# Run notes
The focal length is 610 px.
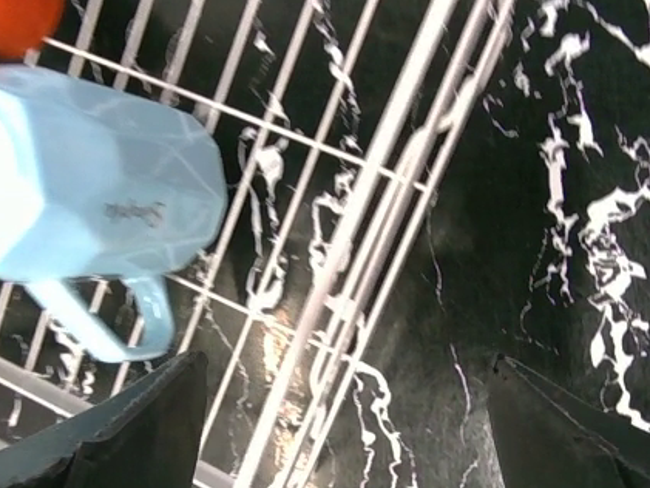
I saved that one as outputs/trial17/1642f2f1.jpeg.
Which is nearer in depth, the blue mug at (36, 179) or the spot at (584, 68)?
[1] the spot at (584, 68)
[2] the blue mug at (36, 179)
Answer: [2] the blue mug at (36, 179)
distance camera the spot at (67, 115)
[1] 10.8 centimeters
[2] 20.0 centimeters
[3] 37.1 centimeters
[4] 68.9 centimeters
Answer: [2] 20.0 centimeters
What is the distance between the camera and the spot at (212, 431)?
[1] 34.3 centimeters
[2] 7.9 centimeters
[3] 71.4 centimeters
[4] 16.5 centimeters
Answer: [1] 34.3 centimeters
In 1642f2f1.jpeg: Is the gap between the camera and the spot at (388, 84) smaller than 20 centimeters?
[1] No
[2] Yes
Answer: [1] No
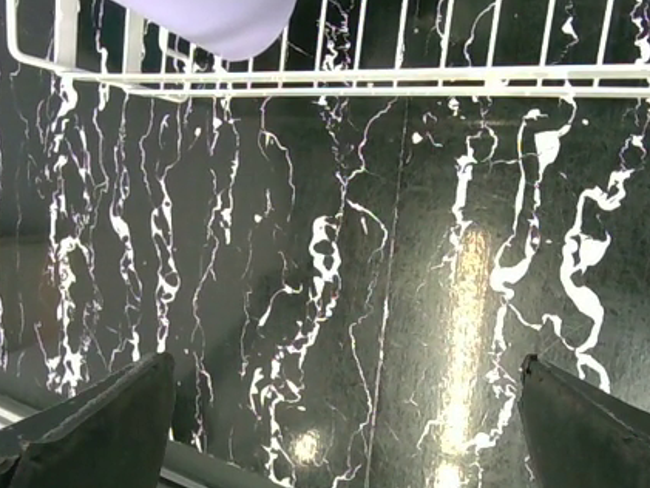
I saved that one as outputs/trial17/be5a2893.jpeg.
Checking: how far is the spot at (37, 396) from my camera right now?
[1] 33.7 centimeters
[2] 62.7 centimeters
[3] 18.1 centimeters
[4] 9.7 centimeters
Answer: [2] 62.7 centimeters
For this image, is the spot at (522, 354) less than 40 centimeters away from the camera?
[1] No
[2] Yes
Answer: [2] Yes
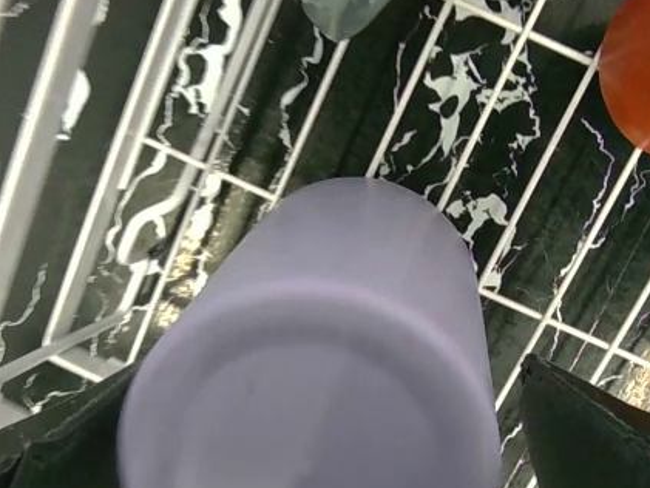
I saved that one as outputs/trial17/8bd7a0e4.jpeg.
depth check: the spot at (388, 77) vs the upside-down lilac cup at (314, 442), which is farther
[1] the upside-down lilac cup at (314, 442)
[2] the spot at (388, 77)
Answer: [2] the spot at (388, 77)
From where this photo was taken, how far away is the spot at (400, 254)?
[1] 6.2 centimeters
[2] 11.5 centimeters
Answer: [2] 11.5 centimeters
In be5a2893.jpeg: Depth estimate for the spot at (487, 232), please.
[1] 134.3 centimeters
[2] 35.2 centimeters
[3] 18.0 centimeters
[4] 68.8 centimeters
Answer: [2] 35.2 centimeters
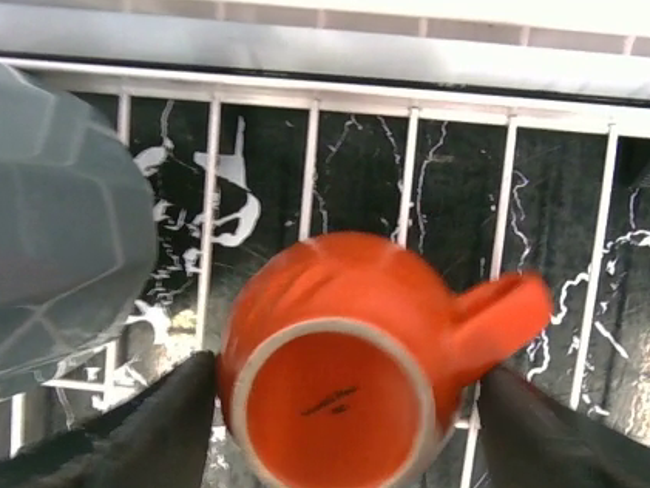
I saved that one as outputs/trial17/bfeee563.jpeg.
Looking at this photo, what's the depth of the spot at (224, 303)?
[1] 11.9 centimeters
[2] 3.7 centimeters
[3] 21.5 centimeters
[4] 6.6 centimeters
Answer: [3] 21.5 centimeters
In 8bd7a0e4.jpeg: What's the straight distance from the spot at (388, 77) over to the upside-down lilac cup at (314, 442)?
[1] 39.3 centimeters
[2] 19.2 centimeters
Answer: [2] 19.2 centimeters
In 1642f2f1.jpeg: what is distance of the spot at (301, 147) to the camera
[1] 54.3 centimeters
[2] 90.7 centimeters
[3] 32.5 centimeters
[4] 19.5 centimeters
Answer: [3] 32.5 centimeters
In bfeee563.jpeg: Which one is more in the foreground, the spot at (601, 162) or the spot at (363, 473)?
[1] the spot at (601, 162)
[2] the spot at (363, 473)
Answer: [2] the spot at (363, 473)
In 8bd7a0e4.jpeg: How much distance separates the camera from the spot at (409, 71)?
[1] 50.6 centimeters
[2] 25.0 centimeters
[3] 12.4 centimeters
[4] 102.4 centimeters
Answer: [2] 25.0 centimeters
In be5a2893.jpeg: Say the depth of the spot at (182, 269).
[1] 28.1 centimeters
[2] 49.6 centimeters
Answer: [2] 49.6 centimeters
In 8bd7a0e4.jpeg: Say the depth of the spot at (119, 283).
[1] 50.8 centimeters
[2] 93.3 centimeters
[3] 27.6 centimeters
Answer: [3] 27.6 centimeters
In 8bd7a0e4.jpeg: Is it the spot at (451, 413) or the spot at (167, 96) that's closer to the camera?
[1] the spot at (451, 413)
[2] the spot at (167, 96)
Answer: [1] the spot at (451, 413)
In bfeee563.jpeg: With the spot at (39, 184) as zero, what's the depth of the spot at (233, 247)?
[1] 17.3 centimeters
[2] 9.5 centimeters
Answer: [2] 9.5 centimeters
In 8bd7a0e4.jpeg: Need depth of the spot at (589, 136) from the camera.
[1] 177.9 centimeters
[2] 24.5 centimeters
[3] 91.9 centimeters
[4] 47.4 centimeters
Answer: [2] 24.5 centimeters
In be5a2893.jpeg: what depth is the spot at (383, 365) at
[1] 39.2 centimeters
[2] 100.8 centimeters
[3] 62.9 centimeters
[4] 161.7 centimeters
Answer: [1] 39.2 centimeters
